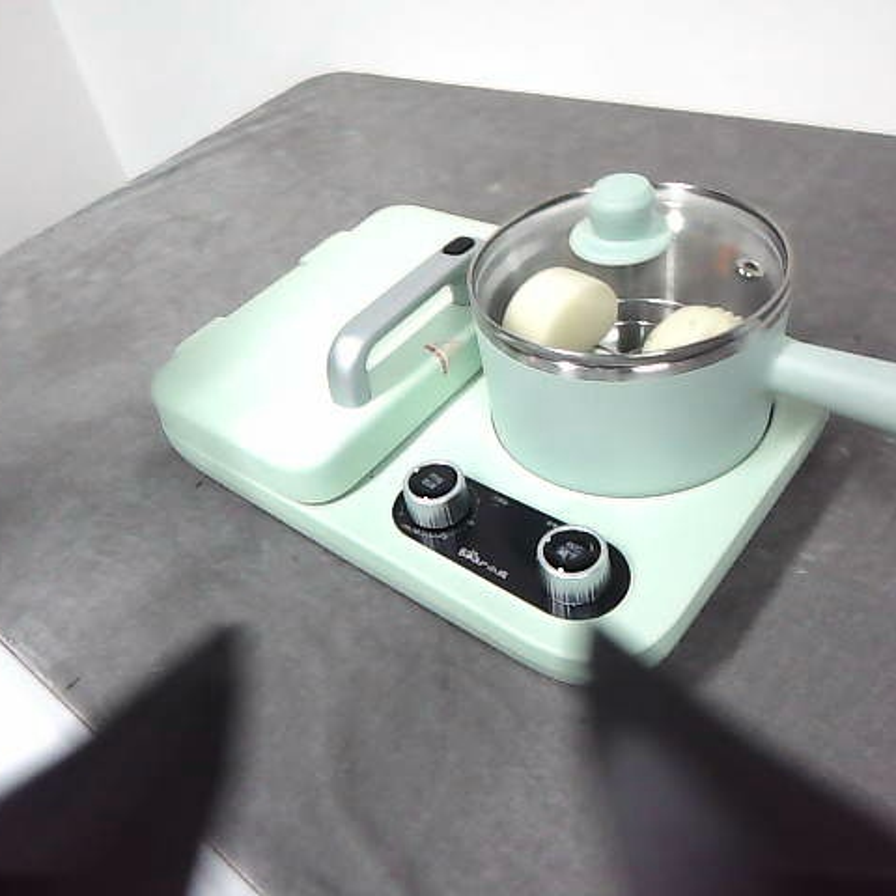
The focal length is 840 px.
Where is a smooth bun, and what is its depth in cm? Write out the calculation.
Location: (559, 305)
Edges: (516, 291), (609, 326)
Apparent size = √((609 - 516)² + (326 - 291)²) = 99 px
Actual size ≈ 5.5 cm
Distance = focal length · actual size / apparent size = 840 · 5.5 / 99 = 46.7 cm
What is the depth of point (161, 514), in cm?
56.8
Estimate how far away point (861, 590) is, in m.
0.428
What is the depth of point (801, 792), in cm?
8.5
